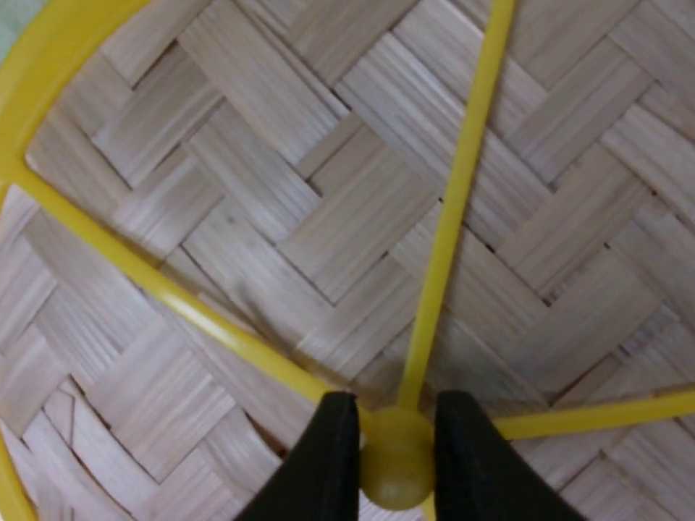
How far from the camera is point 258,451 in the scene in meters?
0.138

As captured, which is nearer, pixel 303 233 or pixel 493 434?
pixel 493 434

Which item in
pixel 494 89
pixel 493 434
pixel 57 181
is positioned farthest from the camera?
pixel 57 181

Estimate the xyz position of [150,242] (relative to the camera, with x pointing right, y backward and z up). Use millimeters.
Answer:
(-41, -139, 4)

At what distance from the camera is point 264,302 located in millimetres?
133

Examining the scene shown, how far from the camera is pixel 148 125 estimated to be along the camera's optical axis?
13.9 cm

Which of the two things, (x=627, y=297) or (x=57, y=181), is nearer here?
(x=627, y=297)

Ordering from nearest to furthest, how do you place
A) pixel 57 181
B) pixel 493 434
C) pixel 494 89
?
1. pixel 493 434
2. pixel 494 89
3. pixel 57 181

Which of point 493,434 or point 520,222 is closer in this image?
point 493,434

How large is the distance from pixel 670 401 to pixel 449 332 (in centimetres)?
4.6

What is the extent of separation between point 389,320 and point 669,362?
5.5cm

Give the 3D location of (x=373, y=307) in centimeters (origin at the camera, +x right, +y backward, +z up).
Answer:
(0.5, -12.8, -0.9)

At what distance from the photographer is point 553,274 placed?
125 mm

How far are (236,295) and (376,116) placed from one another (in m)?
0.046

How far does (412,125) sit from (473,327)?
4.1 cm

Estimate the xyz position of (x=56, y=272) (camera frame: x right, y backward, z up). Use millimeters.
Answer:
(-64, -148, -3)

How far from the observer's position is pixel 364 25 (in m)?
0.128

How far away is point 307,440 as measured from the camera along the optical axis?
9.7 centimetres

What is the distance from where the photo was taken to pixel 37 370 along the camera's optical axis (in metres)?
0.155

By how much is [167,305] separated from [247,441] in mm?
33

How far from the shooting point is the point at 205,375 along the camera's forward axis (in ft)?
0.455

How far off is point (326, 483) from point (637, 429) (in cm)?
7.5

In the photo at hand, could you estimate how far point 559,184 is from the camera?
0.124 meters
